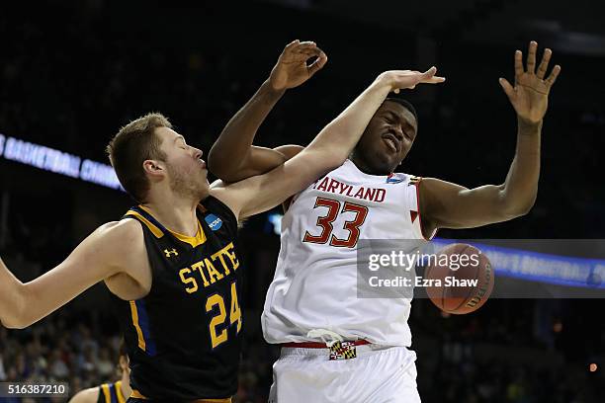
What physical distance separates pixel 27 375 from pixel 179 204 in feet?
22.8

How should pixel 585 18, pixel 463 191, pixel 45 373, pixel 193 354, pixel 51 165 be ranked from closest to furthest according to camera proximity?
pixel 193 354
pixel 463 191
pixel 45 373
pixel 51 165
pixel 585 18

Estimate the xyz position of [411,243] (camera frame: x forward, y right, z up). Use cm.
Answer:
(411, 49, -19)

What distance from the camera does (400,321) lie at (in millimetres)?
4031

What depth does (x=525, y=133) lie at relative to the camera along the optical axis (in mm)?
3654

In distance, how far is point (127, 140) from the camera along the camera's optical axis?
3.69 metres

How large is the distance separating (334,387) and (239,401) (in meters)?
8.65

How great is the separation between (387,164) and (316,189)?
0.37 m

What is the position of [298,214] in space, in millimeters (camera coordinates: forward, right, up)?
(4160, -20, -61)

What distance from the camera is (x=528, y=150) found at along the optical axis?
3.64 meters

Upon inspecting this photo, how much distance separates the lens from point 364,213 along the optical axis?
4.09 meters

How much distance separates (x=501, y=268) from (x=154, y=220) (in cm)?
1289

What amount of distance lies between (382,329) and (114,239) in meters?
1.26

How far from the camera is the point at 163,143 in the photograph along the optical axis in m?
3.70

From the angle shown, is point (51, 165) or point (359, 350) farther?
point (51, 165)

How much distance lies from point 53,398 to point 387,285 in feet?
21.4

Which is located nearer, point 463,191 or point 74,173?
point 463,191

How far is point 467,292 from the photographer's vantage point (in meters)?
4.62

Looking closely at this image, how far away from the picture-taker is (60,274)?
10.7 ft

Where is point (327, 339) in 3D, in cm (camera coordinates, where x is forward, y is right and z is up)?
(393, 11, -59)

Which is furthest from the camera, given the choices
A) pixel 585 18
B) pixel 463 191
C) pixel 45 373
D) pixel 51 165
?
pixel 585 18

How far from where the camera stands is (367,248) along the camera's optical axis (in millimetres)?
4051

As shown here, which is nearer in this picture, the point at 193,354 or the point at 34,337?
the point at 193,354
